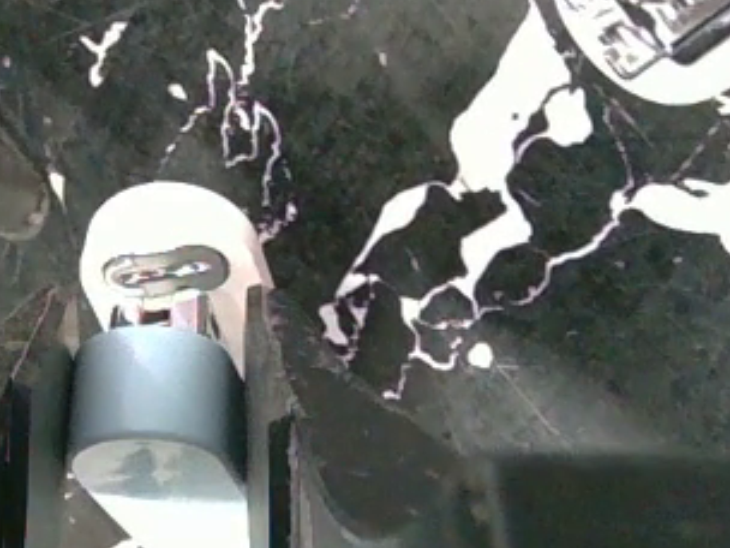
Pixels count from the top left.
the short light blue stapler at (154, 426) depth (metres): 0.126
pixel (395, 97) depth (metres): 0.168
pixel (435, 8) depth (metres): 0.159
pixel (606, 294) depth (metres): 0.162
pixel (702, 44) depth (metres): 0.140
